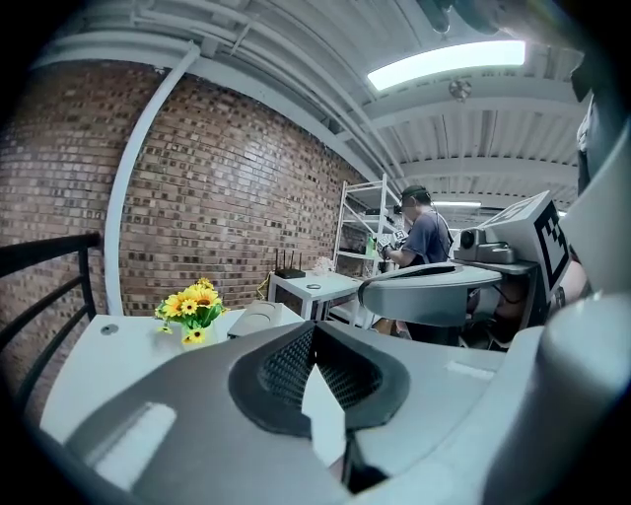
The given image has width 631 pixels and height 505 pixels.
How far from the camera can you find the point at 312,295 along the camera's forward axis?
965mm

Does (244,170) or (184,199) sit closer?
(184,199)

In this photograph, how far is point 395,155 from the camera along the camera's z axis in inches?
91.62

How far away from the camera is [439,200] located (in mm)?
3291

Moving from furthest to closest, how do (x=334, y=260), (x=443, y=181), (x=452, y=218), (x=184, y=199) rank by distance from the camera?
1. (x=452, y=218)
2. (x=443, y=181)
3. (x=334, y=260)
4. (x=184, y=199)

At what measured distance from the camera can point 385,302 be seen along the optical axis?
0.10m

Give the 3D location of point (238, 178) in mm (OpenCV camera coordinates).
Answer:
(-620, -586, 1054)

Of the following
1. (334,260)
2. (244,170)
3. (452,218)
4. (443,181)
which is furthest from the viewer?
(452,218)

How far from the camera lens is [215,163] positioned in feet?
2.99

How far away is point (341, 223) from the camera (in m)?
1.94

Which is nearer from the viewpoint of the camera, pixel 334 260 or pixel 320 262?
pixel 320 262

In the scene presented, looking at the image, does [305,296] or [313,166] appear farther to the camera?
[313,166]

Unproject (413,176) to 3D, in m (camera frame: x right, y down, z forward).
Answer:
(1.911, -1.452, 2.410)

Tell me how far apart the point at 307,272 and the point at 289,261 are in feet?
0.73

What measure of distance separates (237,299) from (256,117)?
1.64 meters

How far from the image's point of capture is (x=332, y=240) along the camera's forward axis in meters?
1.97

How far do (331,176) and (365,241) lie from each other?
1.31m

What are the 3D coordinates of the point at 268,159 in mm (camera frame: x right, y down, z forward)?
(-423, -835, 1203)

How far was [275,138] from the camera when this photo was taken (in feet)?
3.95

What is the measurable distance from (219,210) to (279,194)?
1.847 feet

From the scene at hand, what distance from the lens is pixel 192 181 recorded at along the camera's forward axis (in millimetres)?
828

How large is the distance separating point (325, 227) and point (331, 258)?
44.4 centimetres

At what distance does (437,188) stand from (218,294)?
15.968ft
